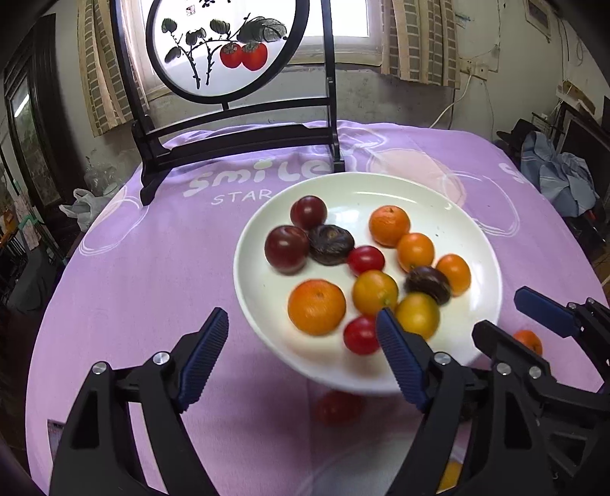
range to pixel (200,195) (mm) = 328
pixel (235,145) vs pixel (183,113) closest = pixel (235,145)
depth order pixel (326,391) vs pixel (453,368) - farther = pixel (326,391)
